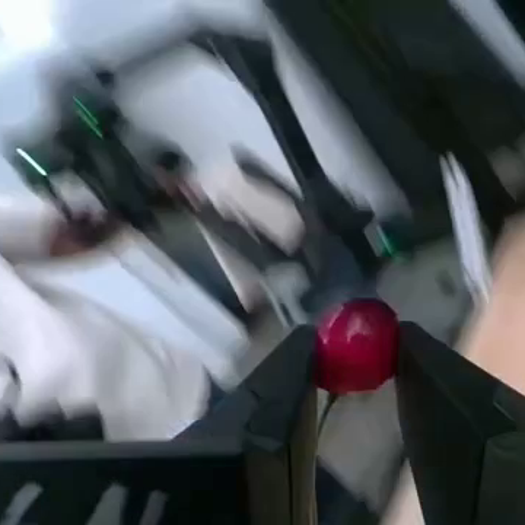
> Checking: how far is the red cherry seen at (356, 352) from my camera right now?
Roughly 9.3 centimeters from the viewpoint.
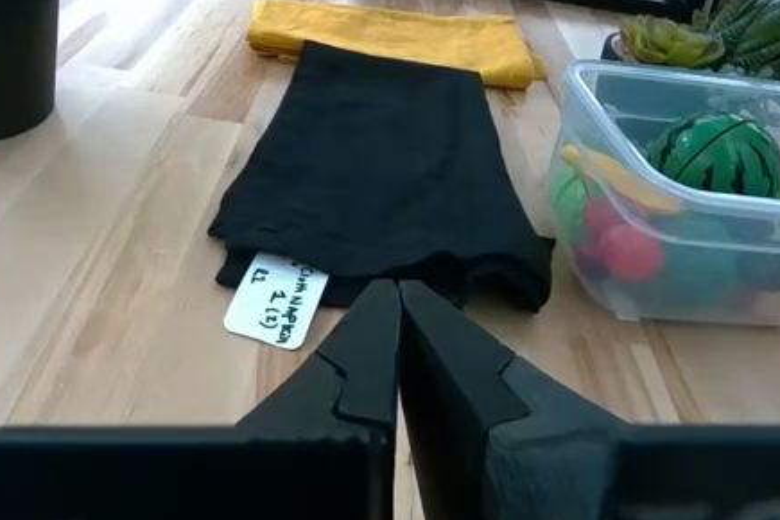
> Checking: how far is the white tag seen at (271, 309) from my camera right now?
Roughly 25.2 centimeters from the viewpoint.
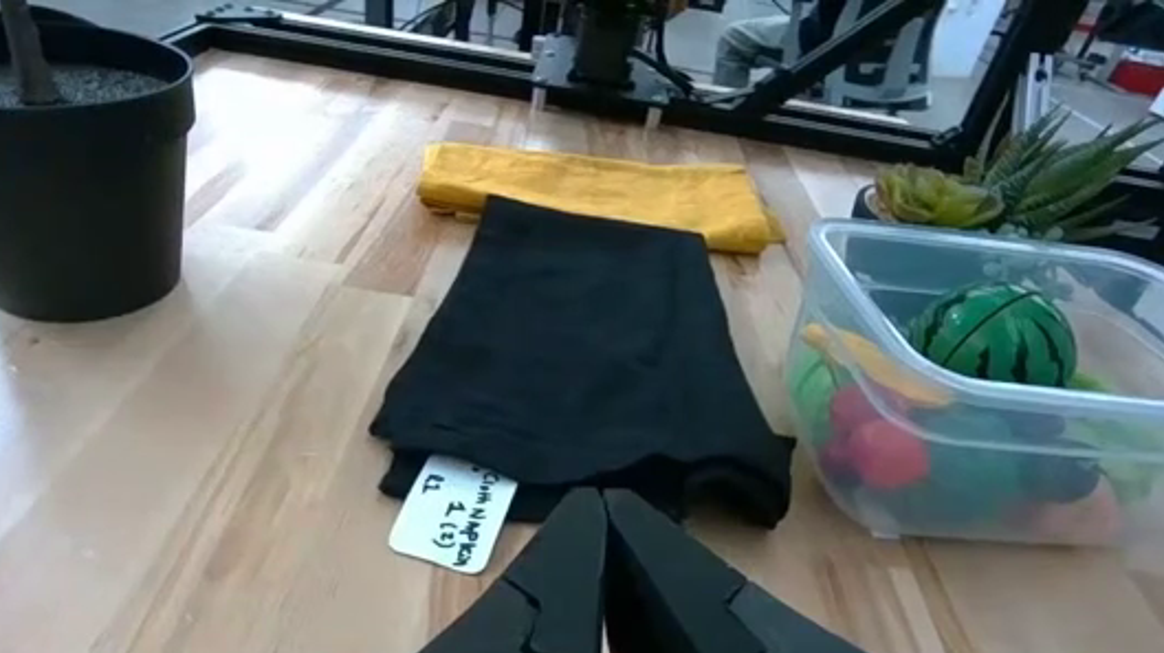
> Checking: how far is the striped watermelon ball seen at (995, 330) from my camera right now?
Roughly 28.0 centimeters from the viewpoint.
